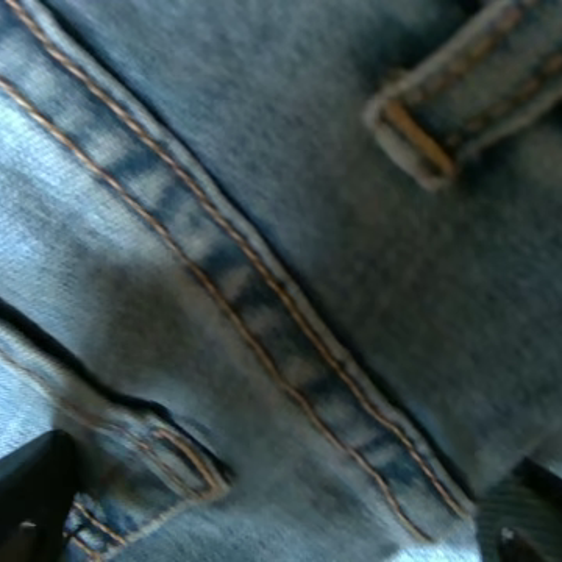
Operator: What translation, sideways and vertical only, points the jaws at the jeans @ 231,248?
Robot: Left: 6 millimetres; up: 43 millimetres
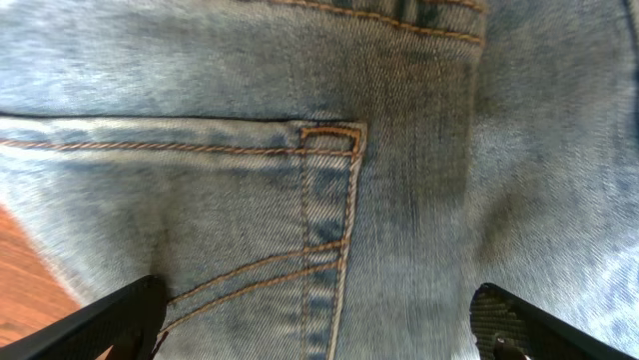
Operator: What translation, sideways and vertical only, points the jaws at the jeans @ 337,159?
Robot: Right: 6 millimetres; up: 32 millimetres
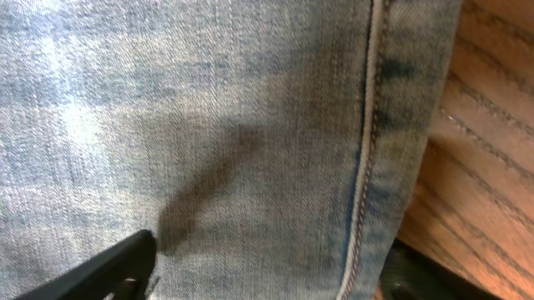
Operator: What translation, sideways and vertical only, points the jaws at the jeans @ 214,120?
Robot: Left: 16 millimetres; up: 44 millimetres
